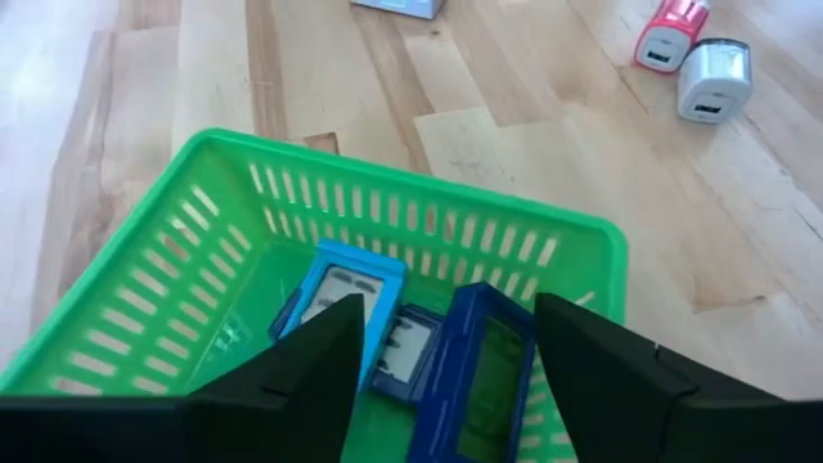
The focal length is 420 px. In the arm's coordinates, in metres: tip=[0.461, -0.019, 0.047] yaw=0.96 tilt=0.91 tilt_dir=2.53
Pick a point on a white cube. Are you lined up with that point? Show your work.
White cube: pixel (714, 77)
Going straight down, the gripper lands at: (446, 346)
Error right in the picture ≈ 0.143 m
Error up in the picture ≈ 0.138 m
Picture right, in the arm's axes = (cos(yaw), sin(yaw)) = (cos(0.96), sin(0.96)) = (0.574, 0.819)
Picture up, in the arm's axes = (-sin(yaw), cos(yaw)) = (-0.819, 0.574)
Move = error right × picture right + error up × picture up = 0.143 × (0.574, 0.819) + 0.138 × (-0.819, 0.574) = (-0.031, 0.196) m
Target = tip + move = (0.461, -0.019) + (-0.031, 0.196) = (0.430, 0.177) m
Distance to move = √((-0.031)² + 0.196²) = 0.198 m
Lined up (within 0.02 m)? 0.198 ≥ 0.02, so no
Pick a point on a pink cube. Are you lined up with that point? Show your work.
Pink cube: pixel (669, 34)
Going straight down, the gripper lands at: (446, 346)
Error right in the picture ≈ 0.135 m
Error up in the picture ≈ 0.179 m
Picture right, in the arm's axes = (cos(yaw), sin(yaw)) = (cos(0.96), sin(0.96)) = (0.574, 0.819)
Picture up, in the arm's axes = (-sin(yaw), cos(yaw)) = (-0.819, 0.574)
Move = error right × picture right + error up × picture up = 0.135 × (0.574, 0.819) + 0.179 × (-0.819, 0.574) = (-0.069, 0.213) m
Target = tip + move = (0.461, -0.019) + (-0.069, 0.213) = (0.392, 0.194) m
Distance to move = √((-0.069)² + 0.213²) = 0.224 m
Lined up (within 0.02 m)? 0.224 ≥ 0.02, so no
